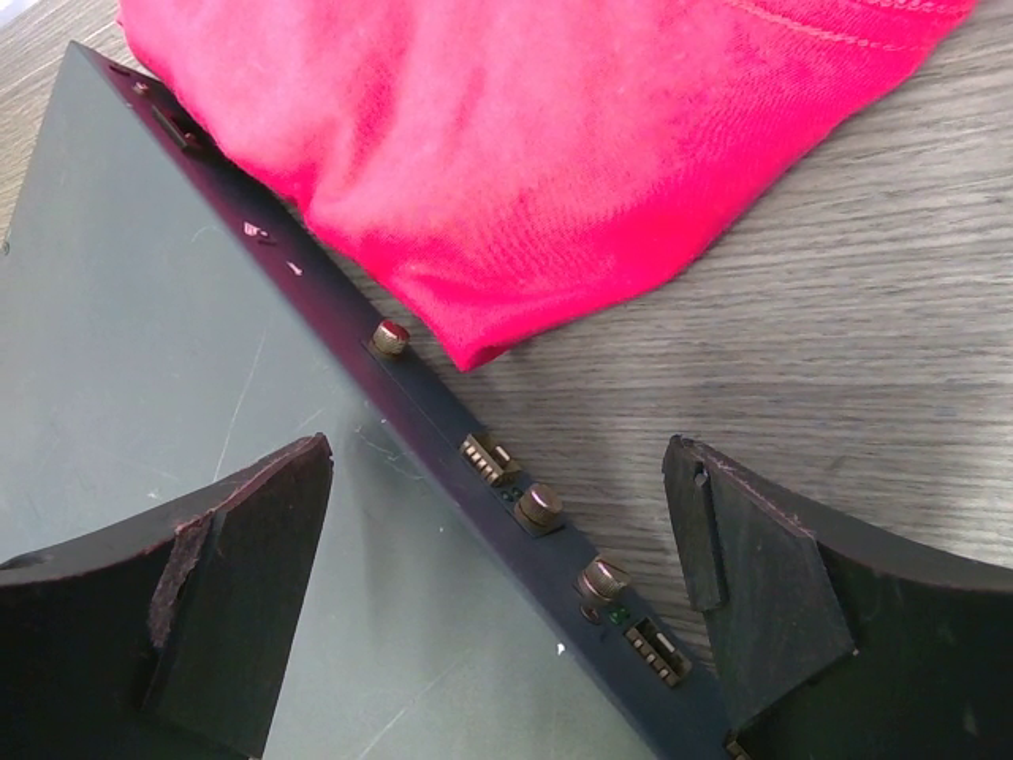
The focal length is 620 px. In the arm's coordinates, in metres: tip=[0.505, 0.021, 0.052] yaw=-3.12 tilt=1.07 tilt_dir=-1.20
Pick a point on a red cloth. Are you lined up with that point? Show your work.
Red cloth: at (523, 162)
Where the gripper would land if lowered straight down: (561, 451)
Error right in the image ≈ 0.000 m
Error up in the image ≈ 0.077 m
Image right, in the arm's axes = (cos(yaw), sin(yaw)) = (cos(-3.12), sin(-3.12)) = (-1.000, -0.022)
Image up, in the arm's axes = (-sin(yaw), cos(yaw)) = (0.022, -1.000)
Move = error right * image right + error up * image up = 0.000 * (-1.000, -0.022) + 0.077 * (0.022, -1.000) = (0.002, -0.077) m
Goal = tip + move = (0.505, 0.021) + (0.002, -0.077) = (0.507, -0.056) m
Length of the move = sqrt(0.002^2 + (-0.077)^2) = 0.077 m
Lined up (within 0.02 m)? 0.077 >= 0.02, so no
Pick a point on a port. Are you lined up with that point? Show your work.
Port: at (644, 637)
Where the gripper would land if lowered straight down: (561, 451)
Error right in the image ≈ 0.029 m
Error up in the image ≈ -0.044 m
Image right, in the arm's axes = (cos(yaw), sin(yaw)) = (cos(-3.12), sin(-3.12)) = (-1.000, -0.022)
Image up, in the arm's axes = (-sin(yaw), cos(yaw)) = (0.022, -1.000)
Move = error right * image right + error up * image up = 0.029 * (-1.000, -0.022) + (-0.044) * (0.022, -1.000) = (-0.030, 0.043) m
Goal = tip + move = (0.505, 0.021) + (-0.030, 0.043) = (0.475, 0.064) m
Length of the move = sqrt((-0.030)^2 + 0.043^2) = 0.052 m
Lined up (within 0.02 m)? 0.052 >= 0.02, so no
